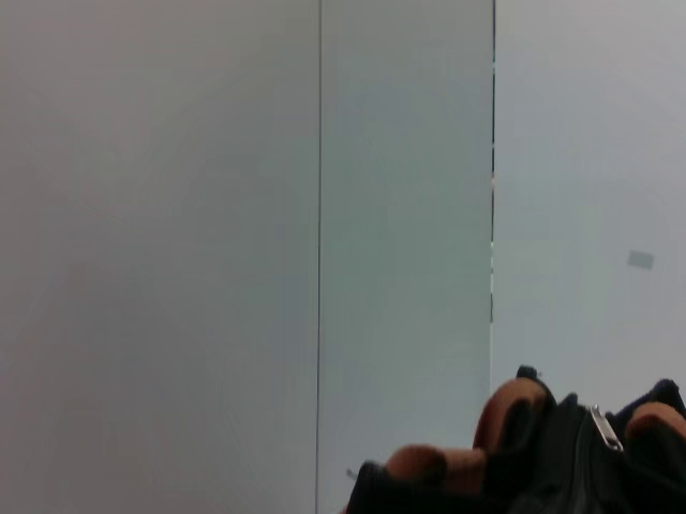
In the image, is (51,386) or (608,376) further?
(608,376)

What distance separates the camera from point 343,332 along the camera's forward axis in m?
0.69

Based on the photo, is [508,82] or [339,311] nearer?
[339,311]

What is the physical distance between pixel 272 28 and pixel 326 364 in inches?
13.05

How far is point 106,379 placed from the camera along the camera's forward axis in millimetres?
465

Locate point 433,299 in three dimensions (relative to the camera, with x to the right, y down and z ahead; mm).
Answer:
(127, 51, 851)

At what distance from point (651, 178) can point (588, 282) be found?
0.16 m

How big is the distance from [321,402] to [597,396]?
450 millimetres

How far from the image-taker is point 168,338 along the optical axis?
50.8 cm

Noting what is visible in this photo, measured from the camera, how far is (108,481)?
0.47 metres

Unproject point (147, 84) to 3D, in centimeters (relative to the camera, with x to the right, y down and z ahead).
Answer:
(-14.2, -13.3, 49.7)

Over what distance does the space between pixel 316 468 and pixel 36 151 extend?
39.7 cm

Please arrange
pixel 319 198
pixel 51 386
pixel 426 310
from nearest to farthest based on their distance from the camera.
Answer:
pixel 51 386, pixel 319 198, pixel 426 310

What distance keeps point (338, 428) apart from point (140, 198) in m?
0.33

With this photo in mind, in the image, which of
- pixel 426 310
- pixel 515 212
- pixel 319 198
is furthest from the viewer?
pixel 515 212

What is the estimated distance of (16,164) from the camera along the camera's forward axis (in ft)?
1.38

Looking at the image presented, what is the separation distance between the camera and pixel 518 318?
3.178ft

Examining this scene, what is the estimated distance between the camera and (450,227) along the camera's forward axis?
0.89 m

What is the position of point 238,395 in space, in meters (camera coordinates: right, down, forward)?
(-0.084, 0.118, 0.566)

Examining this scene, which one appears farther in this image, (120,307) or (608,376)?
(608,376)

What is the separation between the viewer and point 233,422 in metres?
0.56

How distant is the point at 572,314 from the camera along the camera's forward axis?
92.4cm

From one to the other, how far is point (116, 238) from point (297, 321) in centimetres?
21.1
